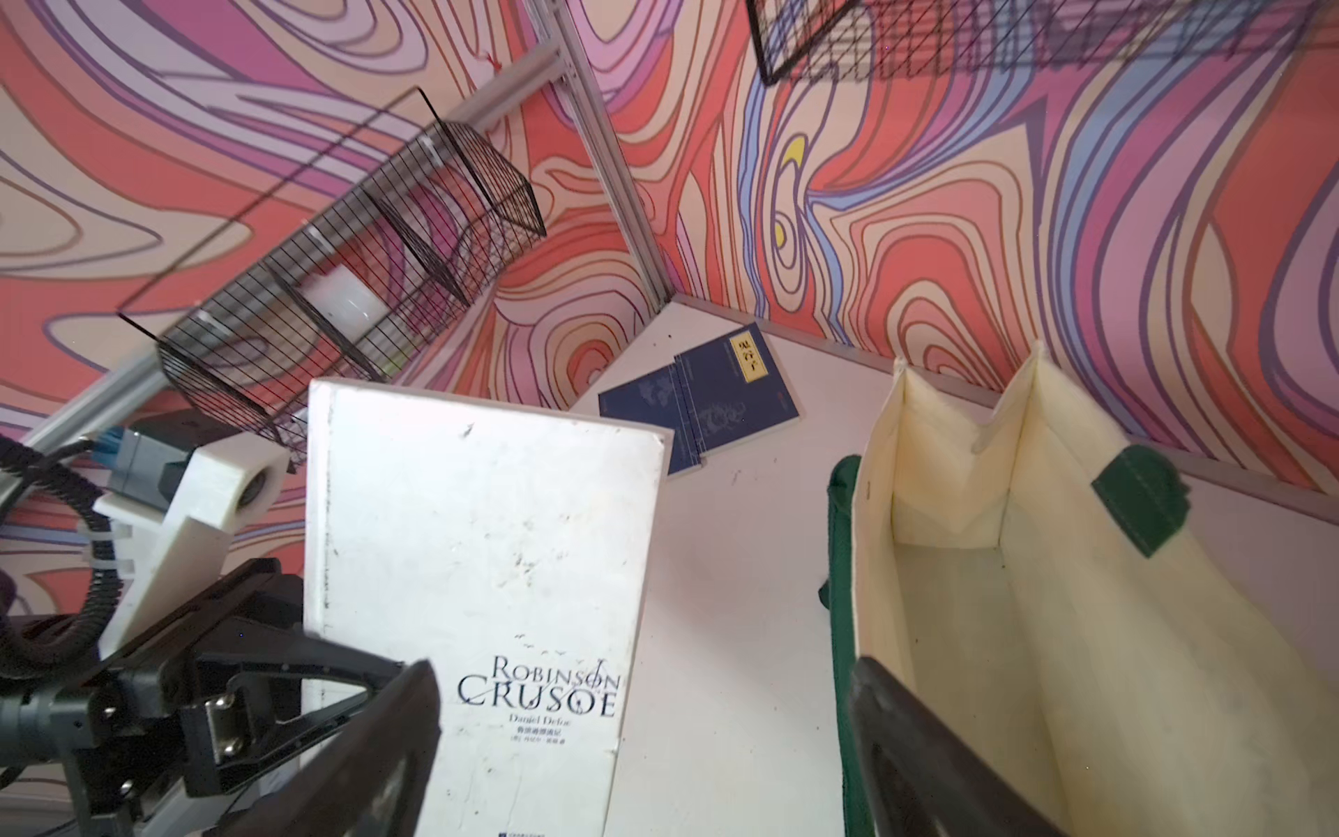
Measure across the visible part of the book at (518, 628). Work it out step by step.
True size ≈ 15.5 cm
Edges: (305, 595), (635, 646)
Apparent size = √((635 - 305)² + (646 - 595)²) = 334 px
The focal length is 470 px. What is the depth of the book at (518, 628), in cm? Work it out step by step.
Distance from the camera = focal length × true size / apparent size = 470 × 15.5 / 334 = 21.8 cm
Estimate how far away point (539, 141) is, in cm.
63.7
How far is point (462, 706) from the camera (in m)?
0.23
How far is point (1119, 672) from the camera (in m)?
0.27
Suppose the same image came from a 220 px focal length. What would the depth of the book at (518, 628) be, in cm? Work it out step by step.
Distance from the camera = focal length × true size / apparent size = 220 × 15.5 / 334 = 10.2 cm
